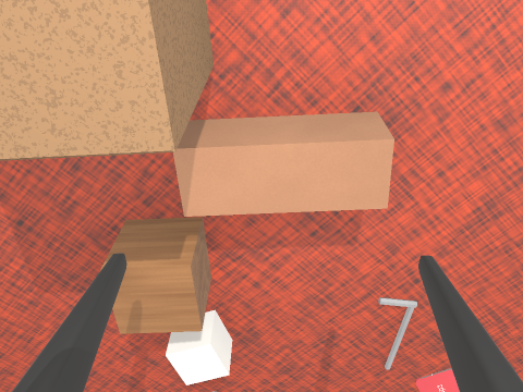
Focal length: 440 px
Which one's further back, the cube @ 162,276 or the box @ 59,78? cube
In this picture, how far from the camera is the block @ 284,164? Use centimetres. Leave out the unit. 16.8
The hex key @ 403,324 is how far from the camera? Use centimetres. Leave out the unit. 24.6
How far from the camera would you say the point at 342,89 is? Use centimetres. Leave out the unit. 18.3
